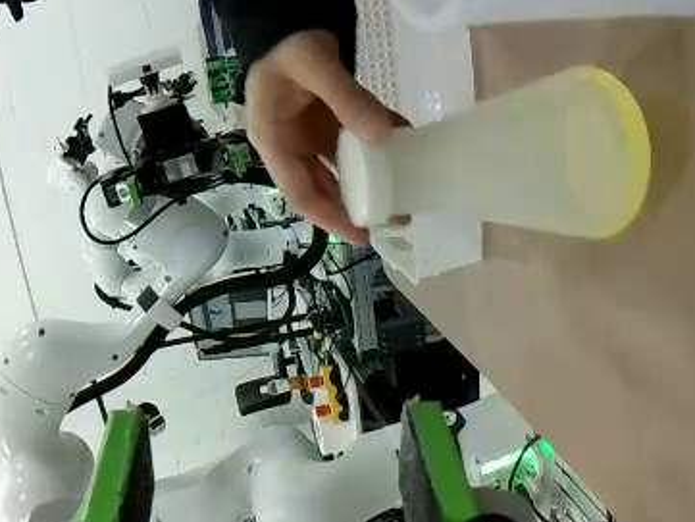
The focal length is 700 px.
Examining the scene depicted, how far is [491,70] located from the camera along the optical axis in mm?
583

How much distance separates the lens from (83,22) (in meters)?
3.62

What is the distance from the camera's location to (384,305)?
6.956ft

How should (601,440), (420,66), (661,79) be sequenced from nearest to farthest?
(661,79) → (601,440) → (420,66)

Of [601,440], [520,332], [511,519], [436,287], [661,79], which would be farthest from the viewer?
[436,287]

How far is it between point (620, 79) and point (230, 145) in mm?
339

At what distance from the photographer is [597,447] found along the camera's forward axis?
1.699 ft

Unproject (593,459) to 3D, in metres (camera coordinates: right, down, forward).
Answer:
(0.202, 0.158, 0.524)

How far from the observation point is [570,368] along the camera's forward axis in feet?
1.79

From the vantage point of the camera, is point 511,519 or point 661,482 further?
point 661,482

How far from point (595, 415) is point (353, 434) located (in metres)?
1.69

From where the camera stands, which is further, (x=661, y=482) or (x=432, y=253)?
(x=432, y=253)

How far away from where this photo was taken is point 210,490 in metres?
0.88

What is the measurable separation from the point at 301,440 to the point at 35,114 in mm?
3448

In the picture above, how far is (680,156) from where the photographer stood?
0.37 m

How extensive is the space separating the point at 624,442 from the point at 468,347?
0.967ft

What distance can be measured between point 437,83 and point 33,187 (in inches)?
147.86

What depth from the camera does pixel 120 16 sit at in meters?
3.69

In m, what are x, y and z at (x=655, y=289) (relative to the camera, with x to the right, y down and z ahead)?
(0.200, 0.019, 0.420)

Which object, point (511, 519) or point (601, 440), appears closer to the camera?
point (511, 519)

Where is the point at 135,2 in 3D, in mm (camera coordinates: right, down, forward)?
(-1191, -1498, 3687)

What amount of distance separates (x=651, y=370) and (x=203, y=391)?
4.20m

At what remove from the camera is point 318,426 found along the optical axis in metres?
2.22
